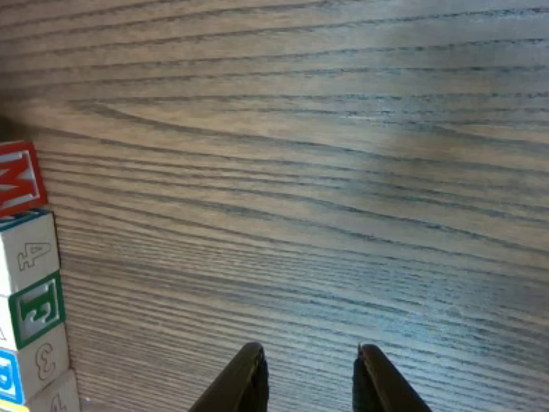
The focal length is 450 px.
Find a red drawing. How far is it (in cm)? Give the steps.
Position in the image: (4, 162)
Endpoints: (1, 146), (19, 211)
Size in pixels = √((19 − 1)² + (211 − 146)²) = 67 px
Physical size ≈ 2.9 cm
Distance = focal length × physical size / size in pixels = 450 × 2.9 / 67 = 19.5 cm
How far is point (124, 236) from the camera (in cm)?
20.7
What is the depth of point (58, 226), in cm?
21.6
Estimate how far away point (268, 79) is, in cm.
16.7
